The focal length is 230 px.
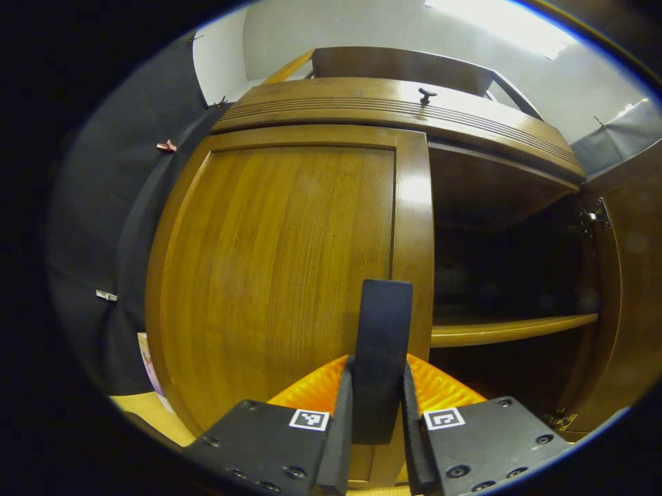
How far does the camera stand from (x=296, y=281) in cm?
16.3

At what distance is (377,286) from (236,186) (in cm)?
16.8

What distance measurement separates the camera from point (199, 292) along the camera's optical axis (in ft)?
0.560

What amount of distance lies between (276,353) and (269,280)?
0.066 meters

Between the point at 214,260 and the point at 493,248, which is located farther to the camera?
the point at 493,248

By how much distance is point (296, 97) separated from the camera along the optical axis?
0.229m

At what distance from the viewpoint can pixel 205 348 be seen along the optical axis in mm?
157

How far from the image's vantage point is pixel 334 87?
9.11 inches

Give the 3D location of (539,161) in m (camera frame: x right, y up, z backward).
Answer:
(0.257, 0.132, -0.165)

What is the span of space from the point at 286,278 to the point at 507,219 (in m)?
0.438

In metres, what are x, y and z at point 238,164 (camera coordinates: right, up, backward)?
(-0.100, 0.097, -0.202)

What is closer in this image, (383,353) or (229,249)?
(383,353)

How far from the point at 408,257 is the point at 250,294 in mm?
127

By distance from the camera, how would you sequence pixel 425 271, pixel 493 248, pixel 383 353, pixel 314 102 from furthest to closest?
pixel 493 248 → pixel 314 102 → pixel 425 271 → pixel 383 353

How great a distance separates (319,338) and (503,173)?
0.967 feet

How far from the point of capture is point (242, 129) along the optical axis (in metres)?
0.224

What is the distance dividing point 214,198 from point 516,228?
0.528 m

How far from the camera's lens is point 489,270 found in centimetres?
42.4

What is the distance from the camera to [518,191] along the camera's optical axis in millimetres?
228

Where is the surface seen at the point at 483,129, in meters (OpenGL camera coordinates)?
(0.170, 0.164, -0.179)

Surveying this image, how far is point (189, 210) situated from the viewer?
19.4cm

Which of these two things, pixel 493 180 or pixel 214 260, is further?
pixel 493 180

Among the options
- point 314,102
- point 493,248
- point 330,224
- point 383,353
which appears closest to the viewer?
point 383,353
